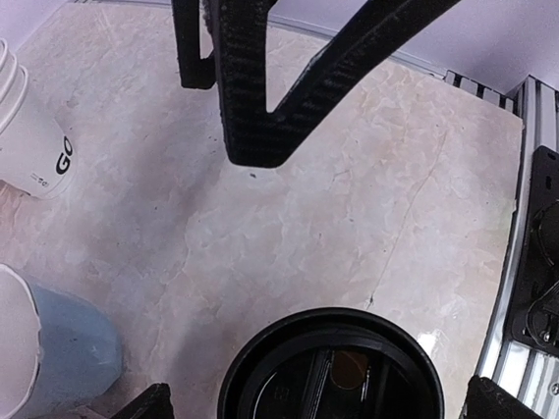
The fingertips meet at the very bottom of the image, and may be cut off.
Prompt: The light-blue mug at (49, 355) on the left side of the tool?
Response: yes

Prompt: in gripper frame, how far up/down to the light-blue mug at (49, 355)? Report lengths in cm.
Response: 2.1 centimeters down

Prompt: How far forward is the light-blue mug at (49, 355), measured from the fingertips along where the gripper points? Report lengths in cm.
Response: ~2.5 centimeters

